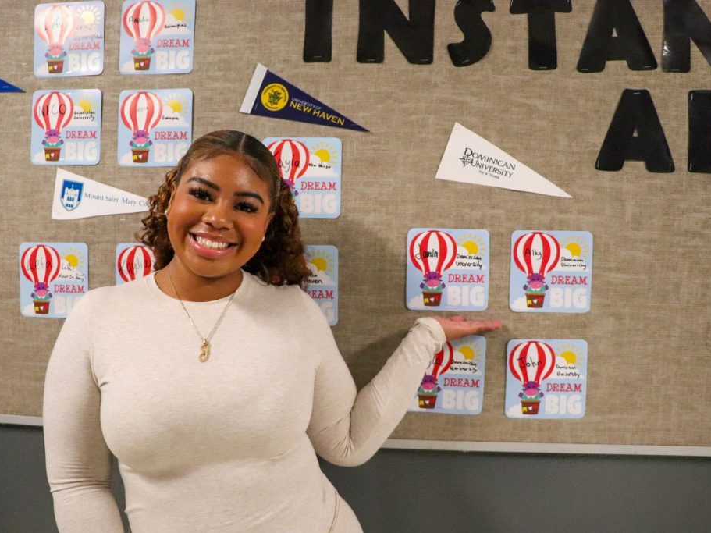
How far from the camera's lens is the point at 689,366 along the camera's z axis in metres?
1.00

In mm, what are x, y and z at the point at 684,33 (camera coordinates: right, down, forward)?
(703, -499, 975)

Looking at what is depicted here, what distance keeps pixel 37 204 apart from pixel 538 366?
1.20m

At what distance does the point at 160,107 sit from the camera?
1.00m

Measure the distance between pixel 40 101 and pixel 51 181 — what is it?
0.19 m

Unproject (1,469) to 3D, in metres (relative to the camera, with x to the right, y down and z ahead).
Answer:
(-0.87, 0.50, 1.08)

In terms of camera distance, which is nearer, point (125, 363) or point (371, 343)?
point (125, 363)

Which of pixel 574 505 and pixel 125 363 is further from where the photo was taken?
pixel 574 505

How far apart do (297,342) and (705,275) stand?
0.89 m

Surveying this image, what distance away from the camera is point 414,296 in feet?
3.27

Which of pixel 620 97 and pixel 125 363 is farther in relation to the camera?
pixel 620 97

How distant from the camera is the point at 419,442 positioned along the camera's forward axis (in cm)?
102

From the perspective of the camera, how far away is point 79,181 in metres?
1.01

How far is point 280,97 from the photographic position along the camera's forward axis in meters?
0.98

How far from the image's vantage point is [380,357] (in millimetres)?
1008

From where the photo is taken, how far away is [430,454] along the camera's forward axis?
1042 millimetres

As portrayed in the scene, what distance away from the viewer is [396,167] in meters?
0.99

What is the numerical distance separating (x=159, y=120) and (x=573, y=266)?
3.18 ft

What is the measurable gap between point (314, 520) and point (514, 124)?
88 cm

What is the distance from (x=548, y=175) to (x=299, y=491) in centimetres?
81

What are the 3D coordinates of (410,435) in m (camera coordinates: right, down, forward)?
(0.13, 0.39, 1.02)
